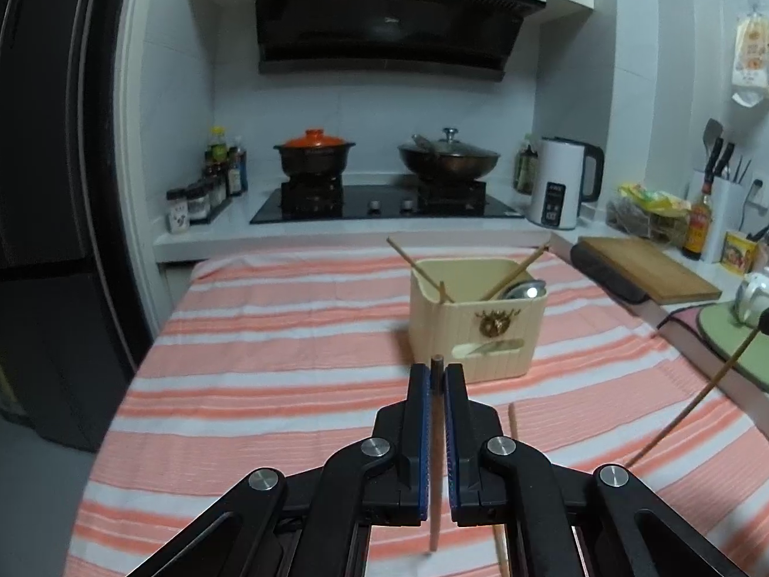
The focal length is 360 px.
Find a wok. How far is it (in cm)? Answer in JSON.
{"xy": [447, 160], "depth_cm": 97.5}
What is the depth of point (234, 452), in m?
0.319
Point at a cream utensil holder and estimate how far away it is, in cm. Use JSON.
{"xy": [493, 338], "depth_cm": 43.6}
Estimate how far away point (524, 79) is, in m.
1.285
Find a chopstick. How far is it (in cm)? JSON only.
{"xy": [424, 271], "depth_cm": 49.0}
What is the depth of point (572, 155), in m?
0.858
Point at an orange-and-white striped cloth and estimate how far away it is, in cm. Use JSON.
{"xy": [281, 354], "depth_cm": 48.1}
